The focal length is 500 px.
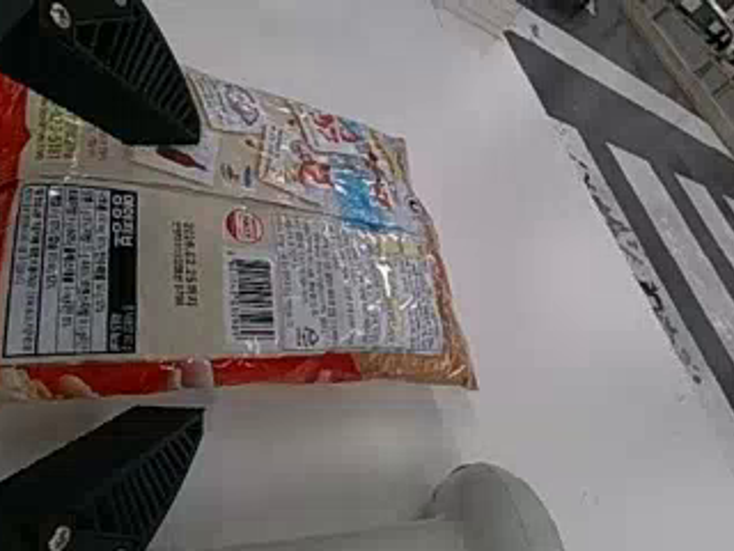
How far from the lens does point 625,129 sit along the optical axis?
11.573ft

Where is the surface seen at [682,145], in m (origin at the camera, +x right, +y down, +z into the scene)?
(2.802, -1.153, 4.284)

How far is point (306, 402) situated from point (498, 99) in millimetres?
438

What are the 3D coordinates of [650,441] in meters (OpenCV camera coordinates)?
(0.210, 0.123, 0.359)

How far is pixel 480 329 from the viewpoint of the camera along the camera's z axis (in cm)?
32.2

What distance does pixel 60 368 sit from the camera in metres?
0.169

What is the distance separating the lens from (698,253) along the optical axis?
3.025 m

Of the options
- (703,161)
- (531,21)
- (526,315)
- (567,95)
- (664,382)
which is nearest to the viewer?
(526,315)

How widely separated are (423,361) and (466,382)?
3.9cm

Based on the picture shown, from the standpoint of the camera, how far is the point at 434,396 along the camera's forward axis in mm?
272

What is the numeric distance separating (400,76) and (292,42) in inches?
4.30

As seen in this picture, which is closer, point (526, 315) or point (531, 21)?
point (526, 315)

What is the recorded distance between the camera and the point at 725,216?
3.877 metres

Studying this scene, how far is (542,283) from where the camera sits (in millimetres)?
392

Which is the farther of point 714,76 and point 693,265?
point 714,76

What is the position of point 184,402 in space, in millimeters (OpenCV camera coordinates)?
(-74, 52, 205)

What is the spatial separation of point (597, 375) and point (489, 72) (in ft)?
1.220

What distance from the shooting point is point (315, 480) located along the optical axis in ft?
0.700

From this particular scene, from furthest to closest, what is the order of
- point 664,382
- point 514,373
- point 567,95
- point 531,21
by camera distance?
point 531,21, point 567,95, point 664,382, point 514,373

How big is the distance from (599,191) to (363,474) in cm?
277.2

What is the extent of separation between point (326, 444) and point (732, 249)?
423.9 cm

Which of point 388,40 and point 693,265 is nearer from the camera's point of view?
point 388,40

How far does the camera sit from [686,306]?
248.9 centimetres
